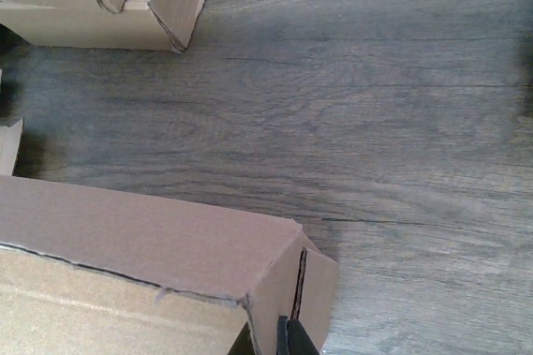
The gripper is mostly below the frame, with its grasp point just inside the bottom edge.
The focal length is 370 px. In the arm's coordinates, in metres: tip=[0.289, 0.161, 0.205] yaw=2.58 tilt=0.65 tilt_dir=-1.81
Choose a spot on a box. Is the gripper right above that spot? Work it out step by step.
Box: pixel (156, 20)
Spot straight below the gripper: (330, 297)
Error right in the picture: about -0.133 m
Error up in the picture: about 0.224 m
Picture right, in the arm's axes = (cos(yaw), sin(yaw)) = (cos(2.58), sin(2.58)) = (-0.846, 0.533)
Picture up, in the arm's axes = (-sin(yaw), cos(yaw)) = (-0.533, -0.846)
Move = error right * picture right + error up * picture up = -0.133 * (-0.846, 0.533) + 0.224 * (-0.533, -0.846) = (-0.007, -0.260) m
New position = tip + move = (0.289, 0.161) + (-0.007, -0.260) = (0.282, -0.099) m
Length of the move = sqrt((-0.007)^2 + (-0.260)^2) = 0.260 m
Lined up (within 0.02 m)? 0.260 >= 0.02, so no
